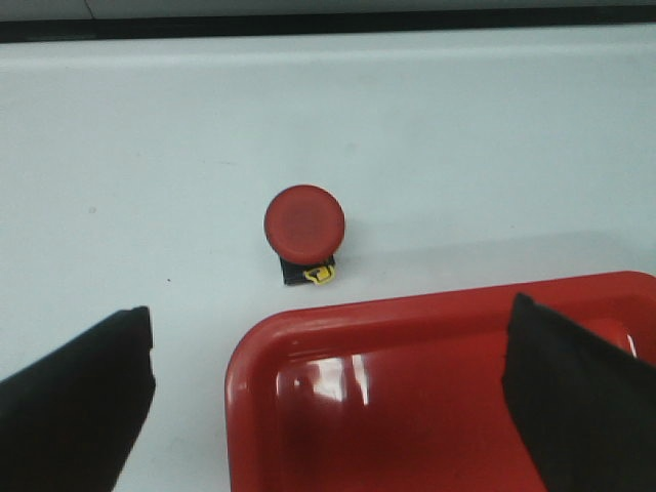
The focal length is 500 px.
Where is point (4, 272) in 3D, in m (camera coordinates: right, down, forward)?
(-0.187, 0.028, 0.292)

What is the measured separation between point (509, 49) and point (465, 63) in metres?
0.036

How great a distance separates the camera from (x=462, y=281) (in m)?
0.312

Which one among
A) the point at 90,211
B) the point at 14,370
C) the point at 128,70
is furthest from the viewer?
the point at 128,70

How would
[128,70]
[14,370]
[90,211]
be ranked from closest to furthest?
1. [14,370]
2. [90,211]
3. [128,70]

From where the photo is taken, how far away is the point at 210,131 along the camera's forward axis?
32.7 centimetres

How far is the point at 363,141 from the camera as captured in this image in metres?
0.335

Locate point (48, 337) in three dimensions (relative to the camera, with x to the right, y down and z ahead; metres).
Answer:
(-0.157, 0.064, 0.284)

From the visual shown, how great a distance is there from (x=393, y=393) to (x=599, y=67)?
0.275 m

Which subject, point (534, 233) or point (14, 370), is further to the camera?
point (534, 233)

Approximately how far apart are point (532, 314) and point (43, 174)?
1.003 ft

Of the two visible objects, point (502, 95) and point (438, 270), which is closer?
point (438, 270)

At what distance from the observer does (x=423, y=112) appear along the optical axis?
13.60 inches

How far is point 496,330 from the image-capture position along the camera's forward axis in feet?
0.981

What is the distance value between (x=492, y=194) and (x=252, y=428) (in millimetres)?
206

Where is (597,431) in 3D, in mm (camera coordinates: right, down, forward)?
(40, 31, 76)

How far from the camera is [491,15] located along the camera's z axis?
0.370 m

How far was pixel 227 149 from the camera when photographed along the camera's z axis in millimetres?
325

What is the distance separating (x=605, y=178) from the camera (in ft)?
1.115

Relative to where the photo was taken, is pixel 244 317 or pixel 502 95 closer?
pixel 244 317

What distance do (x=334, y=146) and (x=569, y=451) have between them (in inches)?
10.57

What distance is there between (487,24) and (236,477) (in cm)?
33.6

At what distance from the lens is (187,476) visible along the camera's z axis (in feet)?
0.884
